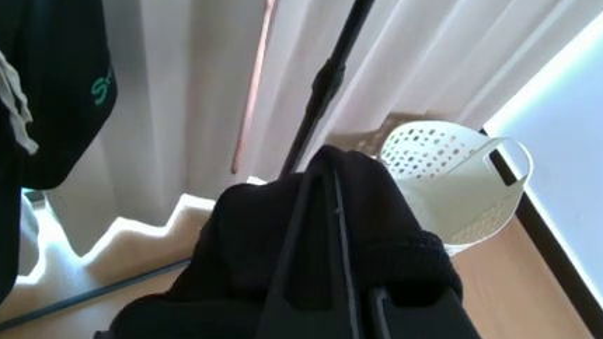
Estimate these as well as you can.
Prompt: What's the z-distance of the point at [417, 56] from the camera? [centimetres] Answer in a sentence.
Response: From the lens, the point at [417, 56] is about 102.2 centimetres away.

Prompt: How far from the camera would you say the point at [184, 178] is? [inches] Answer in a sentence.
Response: In camera coordinates, the point at [184, 178] has a depth of 43.9 inches.

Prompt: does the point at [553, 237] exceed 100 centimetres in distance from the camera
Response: Yep.

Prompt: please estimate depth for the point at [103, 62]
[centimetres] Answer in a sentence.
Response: From the viewpoint of this photo, the point at [103, 62] is 55.9 centimetres away.

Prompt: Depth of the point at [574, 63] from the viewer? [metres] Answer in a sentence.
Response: Seen from the camera, the point at [574, 63] lies at a depth of 1.280 metres.

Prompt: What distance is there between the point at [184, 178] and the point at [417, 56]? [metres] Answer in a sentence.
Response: Going straight from the point at [184, 178] to the point at [417, 56] covers 0.612 metres.

